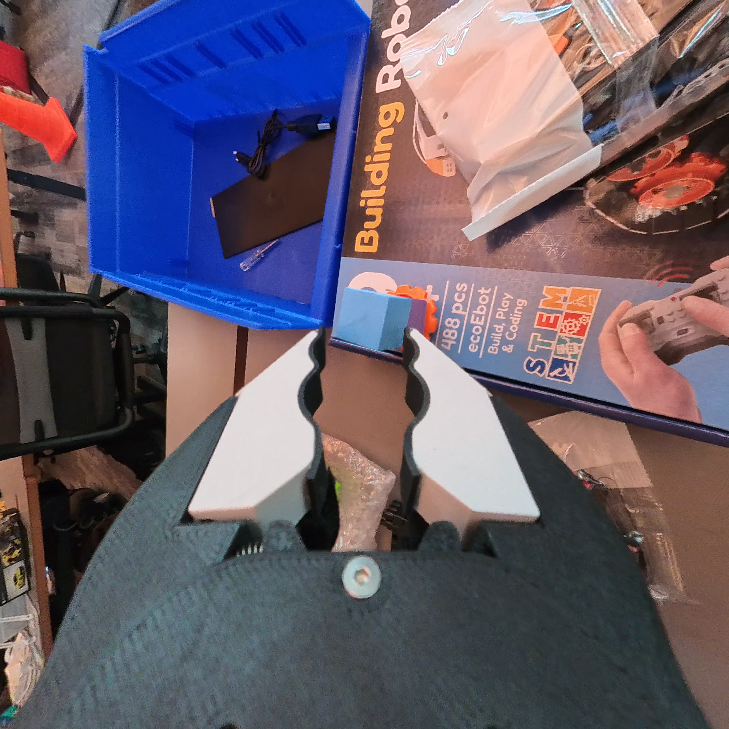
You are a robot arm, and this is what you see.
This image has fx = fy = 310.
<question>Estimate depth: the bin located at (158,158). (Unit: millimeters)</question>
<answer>~354 millimeters.</answer>
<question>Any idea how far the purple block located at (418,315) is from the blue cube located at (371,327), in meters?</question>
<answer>~0.044 meters.</answer>
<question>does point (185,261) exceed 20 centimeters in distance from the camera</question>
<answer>Yes.</answer>
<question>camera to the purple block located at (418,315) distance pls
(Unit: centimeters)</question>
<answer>~17.0 centimeters.</answer>
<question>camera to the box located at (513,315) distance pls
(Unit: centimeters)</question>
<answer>~16.8 centimeters.</answer>
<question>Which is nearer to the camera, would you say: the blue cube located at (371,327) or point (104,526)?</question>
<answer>The blue cube located at (371,327).</answer>
